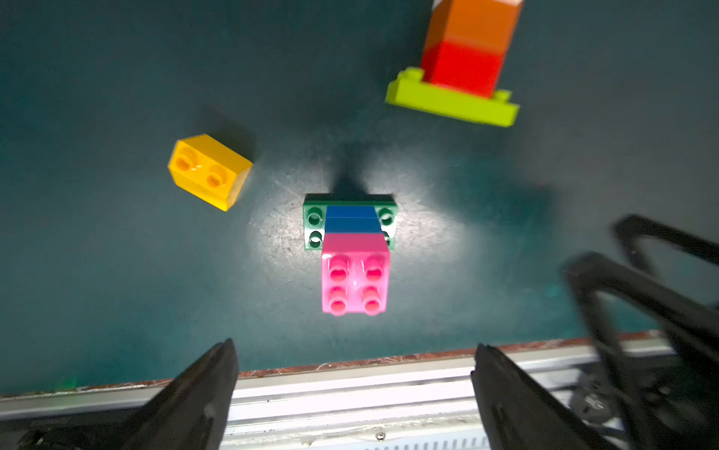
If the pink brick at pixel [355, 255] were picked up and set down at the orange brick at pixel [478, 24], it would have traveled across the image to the right.
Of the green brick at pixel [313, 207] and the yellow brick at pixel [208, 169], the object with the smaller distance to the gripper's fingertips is the green brick.
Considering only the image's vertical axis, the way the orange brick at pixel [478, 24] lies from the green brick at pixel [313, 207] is up.
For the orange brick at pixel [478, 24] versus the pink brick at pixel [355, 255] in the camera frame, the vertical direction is up.
